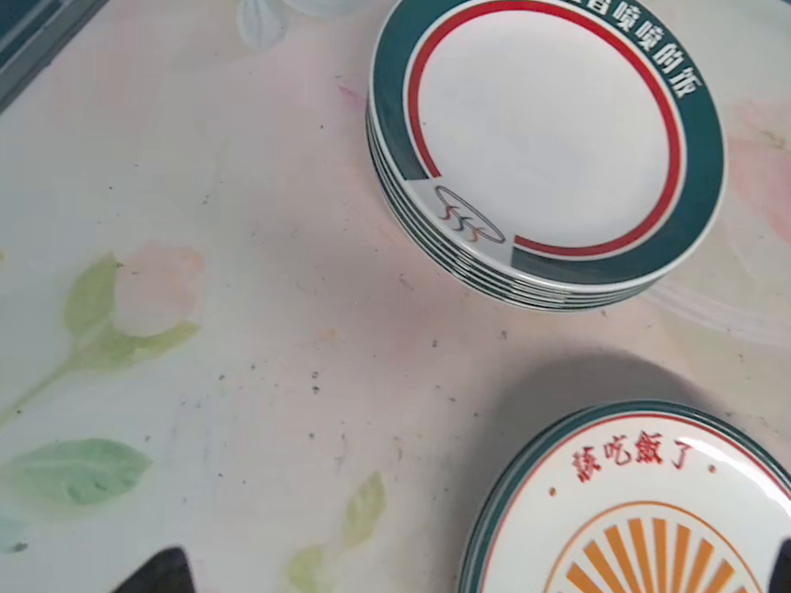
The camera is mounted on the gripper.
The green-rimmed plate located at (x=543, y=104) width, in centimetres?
Approximately 19.7 centimetres.
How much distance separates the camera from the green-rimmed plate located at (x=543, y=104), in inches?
It's 13.6 inches away.
